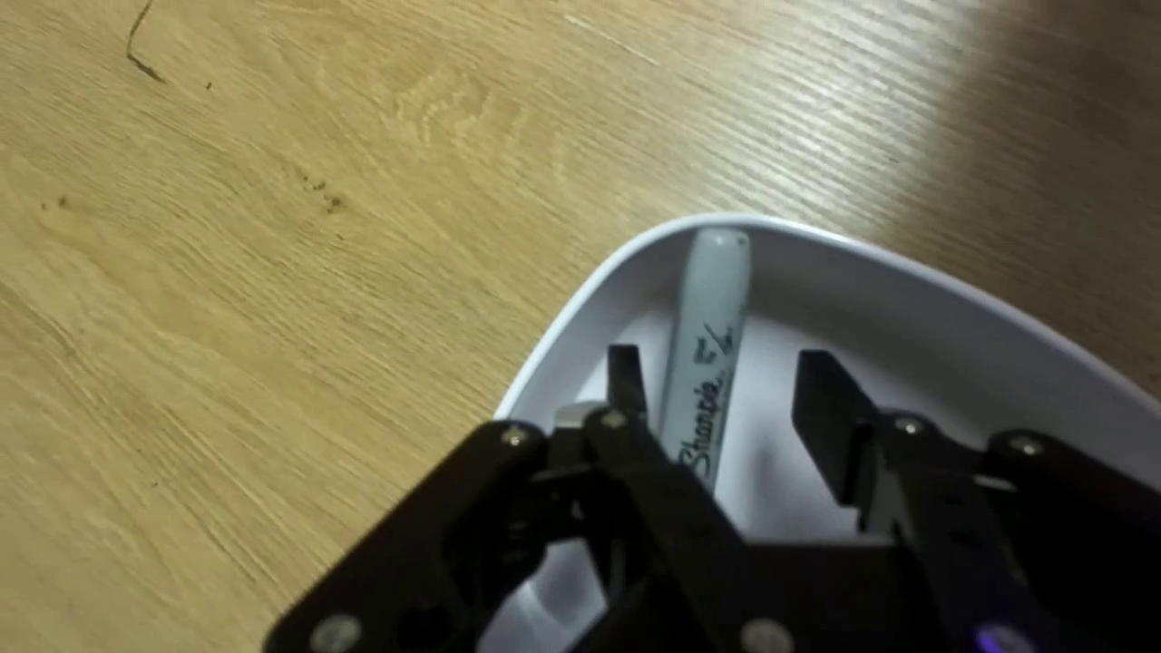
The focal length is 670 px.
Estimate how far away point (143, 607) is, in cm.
28.2
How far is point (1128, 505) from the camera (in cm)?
10.2
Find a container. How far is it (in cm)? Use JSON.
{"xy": [844, 295], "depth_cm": 20.4}
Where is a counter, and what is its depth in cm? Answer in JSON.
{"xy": [364, 244], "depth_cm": 27.0}
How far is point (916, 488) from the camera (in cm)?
9.8
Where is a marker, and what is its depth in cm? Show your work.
Pixel: (712, 336)
Edge pixels: (670, 351), (737, 362)
Apparent size = sqrt((737 - 670)^2 + (362 - 351)^2) = 68 px
Actual size: about 1.8 cm
Depth = focal length * actual size / apparent size = 670 * 1.8 / 68 = 17.7 cm
